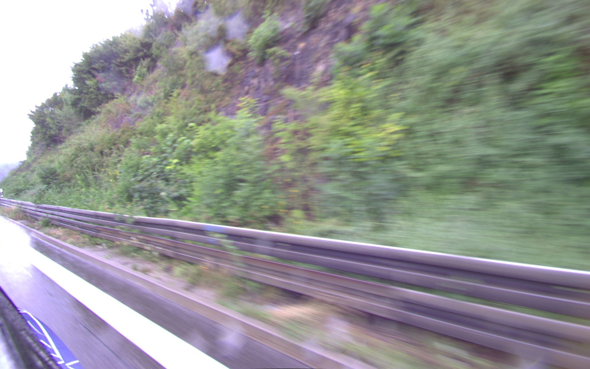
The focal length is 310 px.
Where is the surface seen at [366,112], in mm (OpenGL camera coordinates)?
(1532, 1393, -6168)

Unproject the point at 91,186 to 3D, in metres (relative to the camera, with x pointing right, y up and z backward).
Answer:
(-10.24, -0.14, -15.78)

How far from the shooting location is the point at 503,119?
4698mm

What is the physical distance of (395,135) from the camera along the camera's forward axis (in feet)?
19.2

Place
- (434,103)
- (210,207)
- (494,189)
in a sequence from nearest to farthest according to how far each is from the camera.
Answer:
(494,189) < (434,103) < (210,207)

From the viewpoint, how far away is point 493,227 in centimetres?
417

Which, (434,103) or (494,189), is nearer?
(494,189)

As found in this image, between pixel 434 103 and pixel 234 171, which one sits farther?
pixel 234 171

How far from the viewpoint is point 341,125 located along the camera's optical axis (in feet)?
21.4

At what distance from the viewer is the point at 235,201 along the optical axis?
744 cm

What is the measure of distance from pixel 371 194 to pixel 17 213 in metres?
18.4

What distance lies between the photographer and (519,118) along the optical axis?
4.57m

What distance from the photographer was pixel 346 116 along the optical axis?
6462mm

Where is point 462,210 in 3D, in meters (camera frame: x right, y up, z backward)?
(2.56, -0.39, -4.56)

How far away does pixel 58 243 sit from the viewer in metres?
7.85

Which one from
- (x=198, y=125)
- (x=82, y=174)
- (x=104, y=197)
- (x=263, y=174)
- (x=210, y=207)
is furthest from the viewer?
(x=82, y=174)

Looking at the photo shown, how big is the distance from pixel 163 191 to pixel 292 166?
13.0 feet

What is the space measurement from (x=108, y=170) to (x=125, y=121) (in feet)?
10.1

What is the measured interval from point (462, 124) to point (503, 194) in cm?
137

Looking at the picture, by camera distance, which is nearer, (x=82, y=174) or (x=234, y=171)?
(x=234, y=171)

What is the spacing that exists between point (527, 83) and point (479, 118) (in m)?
0.75

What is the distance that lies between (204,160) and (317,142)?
378cm

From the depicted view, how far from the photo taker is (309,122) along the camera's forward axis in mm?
8149
